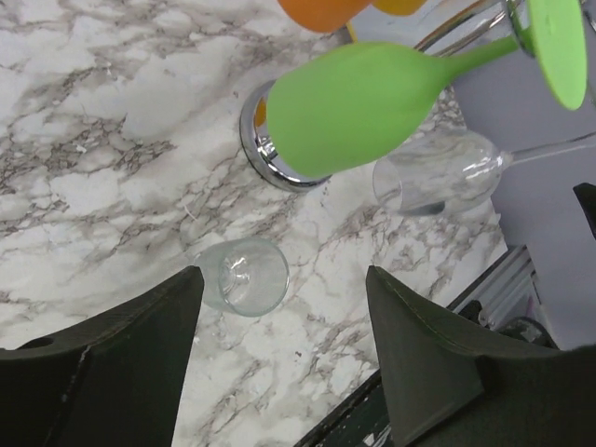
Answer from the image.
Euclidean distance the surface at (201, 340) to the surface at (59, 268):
6.1 in
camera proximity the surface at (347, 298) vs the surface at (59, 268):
The surface at (59, 268)
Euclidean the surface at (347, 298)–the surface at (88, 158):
13.9 in
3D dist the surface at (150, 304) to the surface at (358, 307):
17.4 in
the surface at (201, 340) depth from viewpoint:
15.5 in
